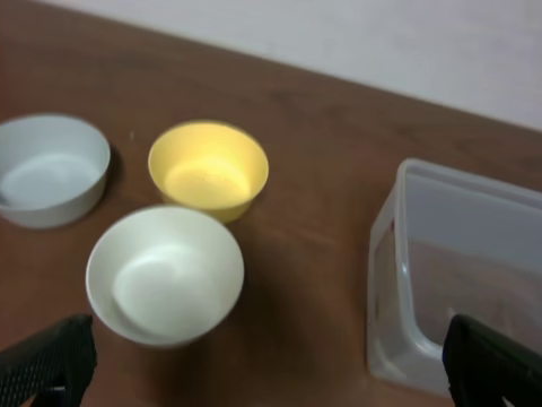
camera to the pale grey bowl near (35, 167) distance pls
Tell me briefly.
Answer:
Somewhere near 37.4 cm.
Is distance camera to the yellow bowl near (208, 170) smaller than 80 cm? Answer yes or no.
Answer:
yes
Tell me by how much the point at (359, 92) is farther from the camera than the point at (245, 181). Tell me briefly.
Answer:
Looks like 17.5 cm.
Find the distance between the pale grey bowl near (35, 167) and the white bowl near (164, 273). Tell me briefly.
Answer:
roughly 18.5 cm
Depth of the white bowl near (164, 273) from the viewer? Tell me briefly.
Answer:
Roughly 32.7 cm.
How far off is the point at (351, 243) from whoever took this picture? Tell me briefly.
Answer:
Somewhere near 39.7 cm.
